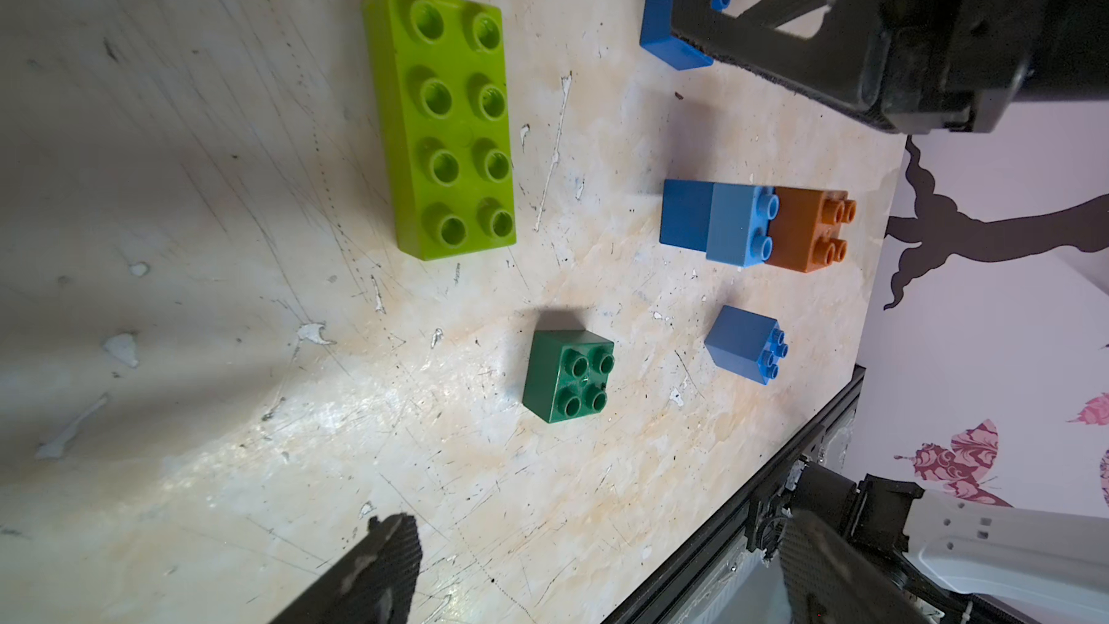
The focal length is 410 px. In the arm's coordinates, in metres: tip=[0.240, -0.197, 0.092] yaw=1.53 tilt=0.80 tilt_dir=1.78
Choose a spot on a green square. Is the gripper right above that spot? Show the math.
Green square: at (572, 357)
Where the gripper would land: (438, 405)
Gap right in the image ≈ 0.047 m
Gap up in the image ≈ 0.010 m
Image right, in the arm's axes = (cos(yaw), sin(yaw)) = (cos(1.53), sin(1.53)) = (0.041, 0.999)
Image up, in the arm's axes = (-sin(yaw), cos(yaw)) = (-0.999, 0.041)
Move = gap right × image right + gap up × image up = 0.047 × (0.041, 0.999) + 0.010 × (-0.999, 0.041) = (-0.008, 0.047) m
Target = tip + move = (0.240, -0.197) + (-0.008, 0.047) = (0.232, -0.150) m
Distance to move = √((-0.008)² + 0.047²) = 0.048 m
Lined up (within 0.02 m)? 0.048 ≥ 0.02, so no
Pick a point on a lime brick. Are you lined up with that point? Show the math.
Lime brick: at (437, 37)
Where the gripper would land: (438, 405)
Gap right in the image ≈ 0.001 m
Gap up in the image ≈ 0.106 m
Image right, in the arm's axes = (cos(yaw), sin(yaw)) = (cos(1.53), sin(1.53)) = (0.041, 0.999)
Image up, in the arm's axes = (-sin(yaw), cos(yaw)) = (-0.999, 0.041)
Move = gap right × image right + gap up × image up = 0.001 × (0.041, 0.999) + 0.106 × (-0.999, 0.041) = (-0.106, 0.005) m
Target = tip + move = (0.240, -0.197) + (-0.106, 0.005) = (0.134, -0.192) m
Distance to move = √((-0.106)² + 0.005²) = 0.106 m
Lined up (within 0.02 m)? 0.106 ≥ 0.02, so no
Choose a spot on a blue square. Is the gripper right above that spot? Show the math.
Blue square: at (744, 342)
Where the gripper would land: (438, 405)
Gap right in the image ≈ 0.193 m
Gap up in the image ≈ -0.024 m (measured in the arm's xy plane; from this camera angle, the point appears above the landing spot)
Image right, in the arm's axes = (cos(yaw), sin(yaw)) = (cos(1.53), sin(1.53)) = (0.041, 0.999)
Image up, in the arm's axes = (-sin(yaw), cos(yaw)) = (-0.999, 0.041)
Move = gap right × image right + gap up × image up = 0.193 × (0.041, 0.999) + (-0.024) × (-0.999, 0.041) = (0.032, 0.192) m
Target = tip + move = (0.240, -0.197) + (0.032, 0.192) = (0.272, -0.005) m
Distance to move = √(0.032² + 0.192²) = 0.195 m
Lined up (within 0.02 m)? 0.195 ≥ 0.02, so no
